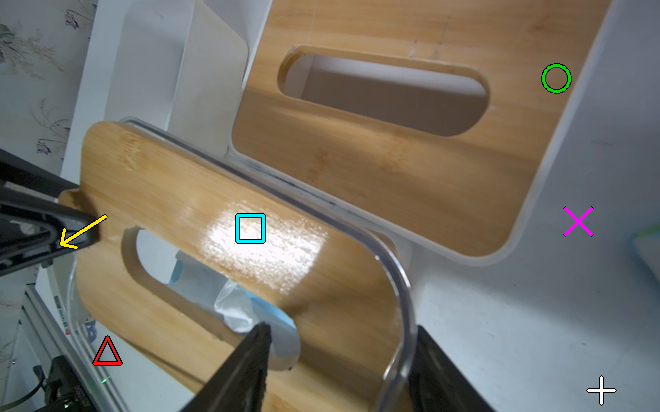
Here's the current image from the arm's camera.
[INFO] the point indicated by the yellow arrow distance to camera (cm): 11.5
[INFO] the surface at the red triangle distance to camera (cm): 32.8
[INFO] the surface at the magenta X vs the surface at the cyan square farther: surface at the magenta X
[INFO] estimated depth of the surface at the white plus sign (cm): 11.4
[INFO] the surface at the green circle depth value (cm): 8.7
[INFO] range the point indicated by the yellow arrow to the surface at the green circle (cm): 22.9
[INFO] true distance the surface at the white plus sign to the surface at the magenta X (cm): 7.8
